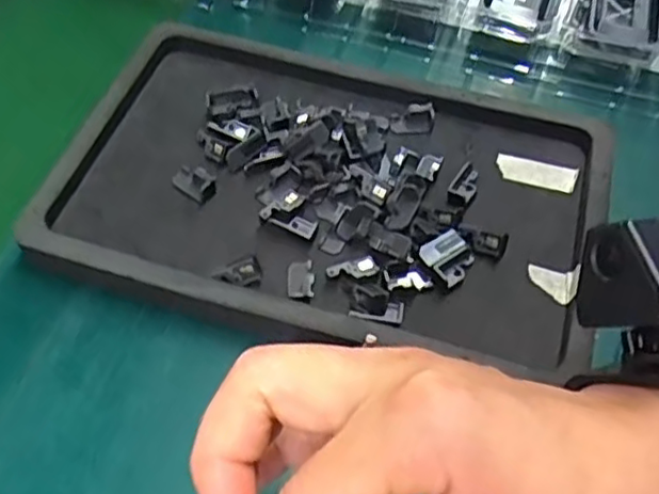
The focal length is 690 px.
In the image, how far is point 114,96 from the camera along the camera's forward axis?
33.9 cm

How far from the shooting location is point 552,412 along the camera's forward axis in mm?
170

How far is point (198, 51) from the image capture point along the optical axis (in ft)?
1.202

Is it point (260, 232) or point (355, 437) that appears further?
point (260, 232)

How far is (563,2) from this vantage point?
0.404 m

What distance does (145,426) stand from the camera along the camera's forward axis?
0.273m

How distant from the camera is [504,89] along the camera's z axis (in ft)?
1.265

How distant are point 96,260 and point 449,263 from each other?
0.150 meters

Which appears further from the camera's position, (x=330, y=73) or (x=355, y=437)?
(x=330, y=73)

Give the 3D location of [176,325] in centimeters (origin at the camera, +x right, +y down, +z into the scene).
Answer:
(-6.6, 3.4, 29.6)

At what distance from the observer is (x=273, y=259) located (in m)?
0.303

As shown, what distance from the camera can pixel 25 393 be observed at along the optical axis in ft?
0.910

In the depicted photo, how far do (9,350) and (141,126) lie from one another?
0.408 ft

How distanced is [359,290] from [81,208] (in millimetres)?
135

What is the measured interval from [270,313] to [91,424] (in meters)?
0.083

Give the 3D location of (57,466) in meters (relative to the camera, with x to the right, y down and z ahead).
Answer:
(-0.104, 0.084, 0.262)

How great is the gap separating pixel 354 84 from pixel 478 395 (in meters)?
0.228

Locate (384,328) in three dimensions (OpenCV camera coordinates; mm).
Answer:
(22, 33, 277)

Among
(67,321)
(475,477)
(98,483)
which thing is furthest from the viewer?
(67,321)

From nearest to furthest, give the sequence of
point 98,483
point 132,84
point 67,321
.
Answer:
point 98,483
point 67,321
point 132,84

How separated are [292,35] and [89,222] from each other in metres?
0.174

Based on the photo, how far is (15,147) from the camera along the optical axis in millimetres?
368

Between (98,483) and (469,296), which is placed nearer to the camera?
(98,483)
